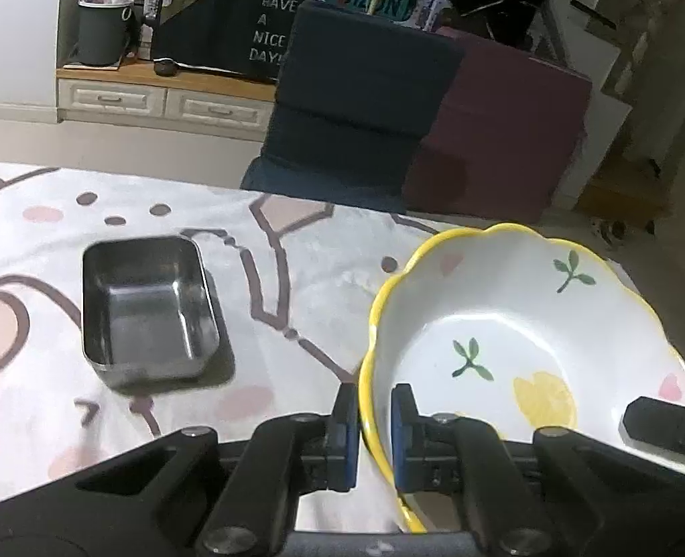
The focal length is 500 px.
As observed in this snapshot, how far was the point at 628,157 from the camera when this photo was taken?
8.883ft

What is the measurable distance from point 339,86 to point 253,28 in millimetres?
979

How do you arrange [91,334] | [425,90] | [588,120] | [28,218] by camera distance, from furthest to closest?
[588,120], [425,90], [28,218], [91,334]

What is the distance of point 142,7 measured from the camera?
5.887 feet

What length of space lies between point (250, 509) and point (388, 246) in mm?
513

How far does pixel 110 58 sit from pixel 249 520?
86.91 inches

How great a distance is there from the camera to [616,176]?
253.6 centimetres

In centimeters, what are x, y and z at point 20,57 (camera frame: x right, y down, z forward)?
(-139.1, -93.2, 165.6)

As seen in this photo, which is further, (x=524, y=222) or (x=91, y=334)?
(x=524, y=222)

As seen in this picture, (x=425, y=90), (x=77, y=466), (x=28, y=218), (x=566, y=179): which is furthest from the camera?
(x=566, y=179)

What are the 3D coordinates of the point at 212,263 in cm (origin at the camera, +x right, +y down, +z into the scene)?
(-12.7, -1.4, 47.9)

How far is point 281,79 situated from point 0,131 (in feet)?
4.995

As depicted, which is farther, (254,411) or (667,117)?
(667,117)

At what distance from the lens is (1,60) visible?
1642 mm

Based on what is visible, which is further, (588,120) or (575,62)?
(588,120)

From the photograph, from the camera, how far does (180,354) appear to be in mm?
396

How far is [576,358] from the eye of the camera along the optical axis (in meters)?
0.199

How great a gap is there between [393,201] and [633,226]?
2.092 m

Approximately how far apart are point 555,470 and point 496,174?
211.0cm

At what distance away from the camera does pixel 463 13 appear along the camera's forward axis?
1710mm

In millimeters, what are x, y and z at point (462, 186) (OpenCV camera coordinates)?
(501, -389, 2033)

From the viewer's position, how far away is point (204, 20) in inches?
69.90

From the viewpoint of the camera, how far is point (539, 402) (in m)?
0.187
